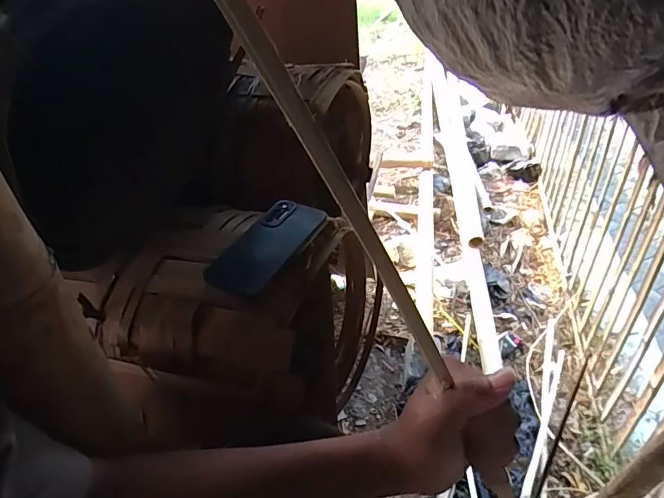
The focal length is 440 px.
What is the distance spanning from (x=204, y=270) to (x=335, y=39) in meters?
0.803

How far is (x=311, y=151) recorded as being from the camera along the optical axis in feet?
0.673

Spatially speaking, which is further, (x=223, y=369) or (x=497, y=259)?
(x=497, y=259)

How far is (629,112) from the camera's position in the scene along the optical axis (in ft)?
3.441

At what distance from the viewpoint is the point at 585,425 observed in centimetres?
135.5

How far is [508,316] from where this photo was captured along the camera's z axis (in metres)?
1.719

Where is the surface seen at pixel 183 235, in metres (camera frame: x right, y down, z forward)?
(-0.186, -0.017, 0.542)

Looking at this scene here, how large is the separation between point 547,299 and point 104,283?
69.27 inches

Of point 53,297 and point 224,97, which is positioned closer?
point 53,297

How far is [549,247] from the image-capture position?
214.6 centimetres

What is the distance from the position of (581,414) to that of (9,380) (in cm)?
154.0

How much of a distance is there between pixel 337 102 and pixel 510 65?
0.381 meters

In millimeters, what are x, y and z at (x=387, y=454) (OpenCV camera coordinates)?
(40, 147, 318)

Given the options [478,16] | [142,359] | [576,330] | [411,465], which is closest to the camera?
[411,465]

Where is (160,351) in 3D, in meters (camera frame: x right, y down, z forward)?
(-0.187, 0.111, 0.471)

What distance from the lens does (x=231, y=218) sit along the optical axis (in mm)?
590

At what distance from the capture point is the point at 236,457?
349mm

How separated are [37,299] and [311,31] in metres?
0.961

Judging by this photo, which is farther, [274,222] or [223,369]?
[274,222]

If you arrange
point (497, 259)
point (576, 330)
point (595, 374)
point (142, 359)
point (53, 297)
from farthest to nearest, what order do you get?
point (497, 259) → point (576, 330) → point (595, 374) → point (142, 359) → point (53, 297)

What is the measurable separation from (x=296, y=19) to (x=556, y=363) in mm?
1330

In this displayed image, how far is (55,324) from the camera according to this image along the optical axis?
11.21 inches

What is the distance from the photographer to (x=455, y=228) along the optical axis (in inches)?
84.61
